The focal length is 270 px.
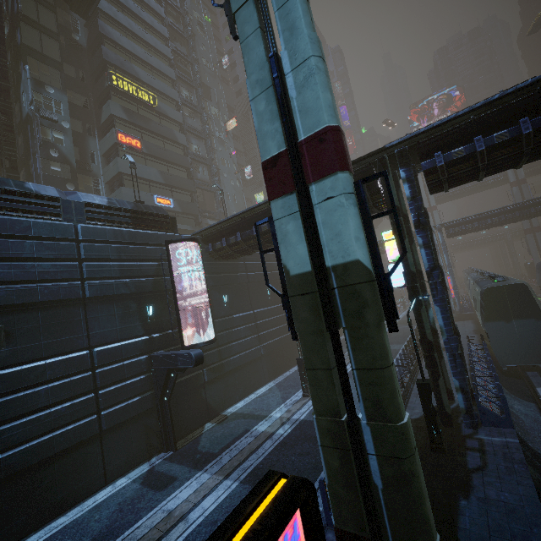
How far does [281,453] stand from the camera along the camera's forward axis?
38.5ft

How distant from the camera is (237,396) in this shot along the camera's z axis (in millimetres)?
19062

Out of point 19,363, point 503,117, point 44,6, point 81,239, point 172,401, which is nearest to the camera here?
point 503,117

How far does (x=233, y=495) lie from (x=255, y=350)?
11754 mm

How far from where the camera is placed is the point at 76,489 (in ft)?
36.1

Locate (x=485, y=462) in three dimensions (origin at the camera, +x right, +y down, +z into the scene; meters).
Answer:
(7.11, 6.35, 8.94)

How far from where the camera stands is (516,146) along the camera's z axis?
32.9 feet

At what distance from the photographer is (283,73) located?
22.5 ft

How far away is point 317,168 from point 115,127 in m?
28.7

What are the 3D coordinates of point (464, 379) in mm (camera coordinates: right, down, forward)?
(7833, 4420, 10922)

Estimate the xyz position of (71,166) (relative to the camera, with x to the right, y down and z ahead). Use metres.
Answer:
(-17.49, -9.17, 23.77)

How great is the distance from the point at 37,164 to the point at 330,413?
2734cm

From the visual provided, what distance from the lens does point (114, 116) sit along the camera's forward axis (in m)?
26.7

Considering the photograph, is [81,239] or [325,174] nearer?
[325,174]

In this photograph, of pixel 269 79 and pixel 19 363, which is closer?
pixel 269 79

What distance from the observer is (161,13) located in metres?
35.1

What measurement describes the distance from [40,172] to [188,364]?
20.6 metres

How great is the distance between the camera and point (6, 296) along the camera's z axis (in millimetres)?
10406

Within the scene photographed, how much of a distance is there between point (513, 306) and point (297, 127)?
17.2 meters

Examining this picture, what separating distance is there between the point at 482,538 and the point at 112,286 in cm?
1595

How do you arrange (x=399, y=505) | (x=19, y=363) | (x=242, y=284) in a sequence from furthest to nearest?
(x=242, y=284), (x=19, y=363), (x=399, y=505)

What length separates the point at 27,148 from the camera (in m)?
22.2

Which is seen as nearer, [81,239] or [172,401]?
[81,239]
